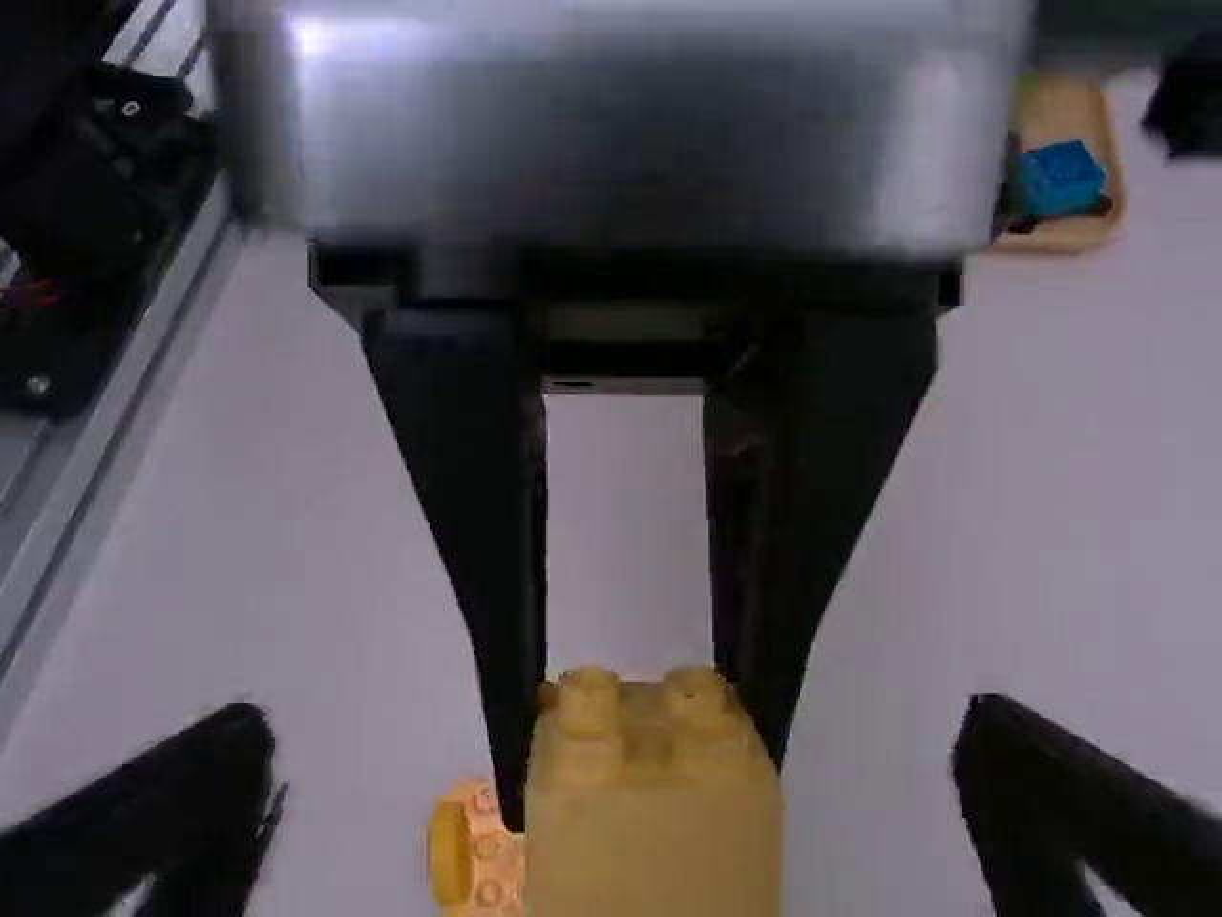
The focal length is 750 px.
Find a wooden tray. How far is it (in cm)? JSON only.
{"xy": [1058, 106], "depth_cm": 44.5}
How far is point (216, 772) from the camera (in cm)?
8.1
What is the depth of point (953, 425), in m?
0.367
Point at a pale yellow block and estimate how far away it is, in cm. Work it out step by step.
Pixel: (655, 807)
Edge pixels: (527, 792), (779, 792)
Apparent size = 779 - 527 = 252 px
Actual size ≈ 3.0 cm
Distance from the camera = focal length * actual size / apparent size = 750 * 3.0 / 252 = 8.9 cm
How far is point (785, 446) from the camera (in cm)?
9.9
